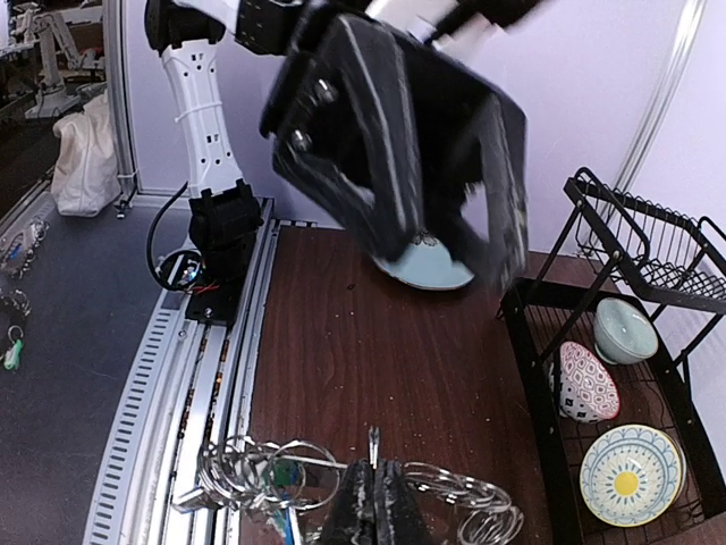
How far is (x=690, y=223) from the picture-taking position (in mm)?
444

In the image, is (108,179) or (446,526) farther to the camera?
(108,179)

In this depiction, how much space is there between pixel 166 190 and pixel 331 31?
0.681 meters

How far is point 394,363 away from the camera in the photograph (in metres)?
0.484

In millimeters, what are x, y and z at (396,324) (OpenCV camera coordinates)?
(39, 78, 538)

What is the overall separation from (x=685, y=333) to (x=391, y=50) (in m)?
0.712

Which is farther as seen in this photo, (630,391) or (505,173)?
(630,391)

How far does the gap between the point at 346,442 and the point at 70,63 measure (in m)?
1.267

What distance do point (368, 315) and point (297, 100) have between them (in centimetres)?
43.0

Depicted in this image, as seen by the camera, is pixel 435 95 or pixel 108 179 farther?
pixel 108 179

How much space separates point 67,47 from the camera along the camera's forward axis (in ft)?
2.530

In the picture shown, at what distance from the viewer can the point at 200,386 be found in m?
0.406

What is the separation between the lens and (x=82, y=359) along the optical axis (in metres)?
0.386

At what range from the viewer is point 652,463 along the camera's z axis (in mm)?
328

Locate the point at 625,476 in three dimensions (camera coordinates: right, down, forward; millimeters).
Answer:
(309, 249, 345)

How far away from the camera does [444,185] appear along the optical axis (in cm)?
15.2

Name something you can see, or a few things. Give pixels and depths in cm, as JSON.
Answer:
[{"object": "black tray", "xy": [533, 376], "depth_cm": 44.0}, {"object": "pale green bowl", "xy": [624, 329], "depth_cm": 50.8}, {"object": "red-patterned bowl", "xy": [589, 380], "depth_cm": 45.4}]

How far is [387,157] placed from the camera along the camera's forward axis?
0.095 m
